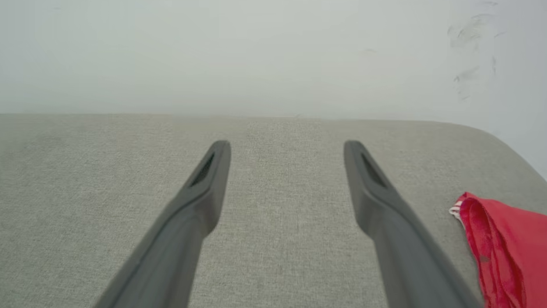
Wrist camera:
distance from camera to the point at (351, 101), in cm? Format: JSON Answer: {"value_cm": 62.4}
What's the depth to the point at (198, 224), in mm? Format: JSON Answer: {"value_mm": 77}
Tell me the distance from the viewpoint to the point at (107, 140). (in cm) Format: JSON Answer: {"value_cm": 41.7}
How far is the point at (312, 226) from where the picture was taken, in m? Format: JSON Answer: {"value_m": 0.280}
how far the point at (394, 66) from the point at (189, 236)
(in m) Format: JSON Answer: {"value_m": 0.604}
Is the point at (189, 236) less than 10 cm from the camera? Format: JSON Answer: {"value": true}
